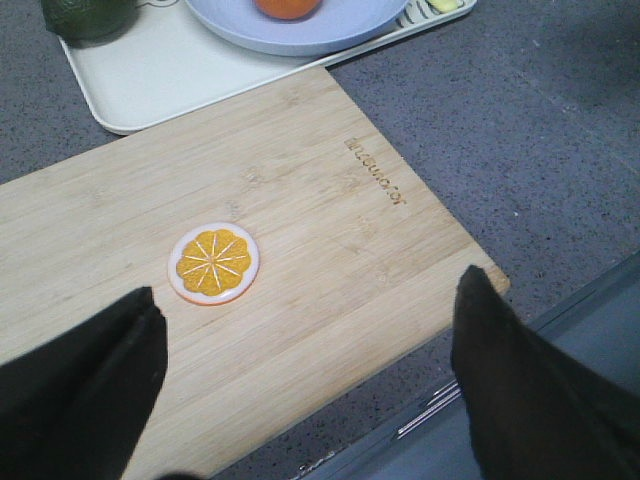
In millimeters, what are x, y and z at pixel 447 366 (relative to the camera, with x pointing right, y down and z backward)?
(76, 89, -295)

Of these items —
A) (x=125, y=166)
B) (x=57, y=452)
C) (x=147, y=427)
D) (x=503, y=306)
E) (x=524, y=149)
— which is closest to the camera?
(x=57, y=452)

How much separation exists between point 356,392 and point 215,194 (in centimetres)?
16.5

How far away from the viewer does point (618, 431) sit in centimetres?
6.7

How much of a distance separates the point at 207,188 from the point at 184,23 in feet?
0.695

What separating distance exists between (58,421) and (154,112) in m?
0.368

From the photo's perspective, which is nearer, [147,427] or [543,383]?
[543,383]

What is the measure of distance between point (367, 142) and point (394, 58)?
113 mm

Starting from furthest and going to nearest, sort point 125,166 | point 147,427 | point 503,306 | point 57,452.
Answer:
point 125,166, point 147,427, point 503,306, point 57,452

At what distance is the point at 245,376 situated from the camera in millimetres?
280

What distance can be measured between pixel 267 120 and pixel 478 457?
325mm

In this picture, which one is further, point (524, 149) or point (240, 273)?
point (524, 149)

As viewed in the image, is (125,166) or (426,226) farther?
(125,166)

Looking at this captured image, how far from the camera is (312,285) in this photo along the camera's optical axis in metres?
0.312

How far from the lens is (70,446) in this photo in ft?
0.247

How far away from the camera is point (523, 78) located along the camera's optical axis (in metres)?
0.429

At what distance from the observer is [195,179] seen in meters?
0.356

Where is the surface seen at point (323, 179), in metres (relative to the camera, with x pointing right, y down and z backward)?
(0.002, -0.028, -0.358)

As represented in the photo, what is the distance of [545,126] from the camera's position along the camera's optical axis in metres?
0.398

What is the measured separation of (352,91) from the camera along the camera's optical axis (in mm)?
420

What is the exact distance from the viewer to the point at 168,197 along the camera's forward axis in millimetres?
346

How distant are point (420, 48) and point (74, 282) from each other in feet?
1.133

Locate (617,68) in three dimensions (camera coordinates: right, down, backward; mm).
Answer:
(263, -132, -438)
